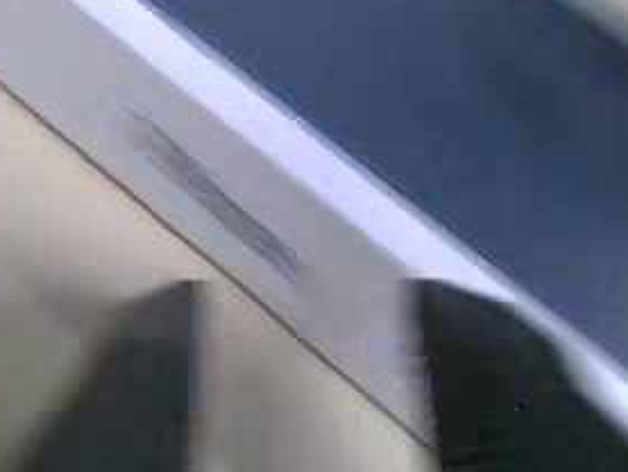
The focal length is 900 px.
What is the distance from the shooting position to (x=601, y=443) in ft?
0.245

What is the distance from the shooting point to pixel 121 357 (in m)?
0.083

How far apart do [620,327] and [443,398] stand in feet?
0.128

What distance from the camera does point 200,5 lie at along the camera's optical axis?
0.394 feet

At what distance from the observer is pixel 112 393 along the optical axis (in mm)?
77

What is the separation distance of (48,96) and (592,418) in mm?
101

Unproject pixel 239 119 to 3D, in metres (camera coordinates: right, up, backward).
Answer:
(-0.010, 0.016, -0.120)

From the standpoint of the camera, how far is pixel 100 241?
138 mm

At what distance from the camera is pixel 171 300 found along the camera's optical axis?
98 millimetres

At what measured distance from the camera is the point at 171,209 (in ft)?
0.458

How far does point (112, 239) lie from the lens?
5.46 inches

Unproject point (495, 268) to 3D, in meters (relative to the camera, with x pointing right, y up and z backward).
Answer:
(0.022, -0.004, -0.113)

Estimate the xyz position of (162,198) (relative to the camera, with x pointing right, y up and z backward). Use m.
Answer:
(-0.024, 0.006, -0.140)

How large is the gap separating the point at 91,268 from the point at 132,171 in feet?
0.057

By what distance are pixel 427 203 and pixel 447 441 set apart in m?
0.039

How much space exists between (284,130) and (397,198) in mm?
19

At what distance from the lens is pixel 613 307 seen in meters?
0.117
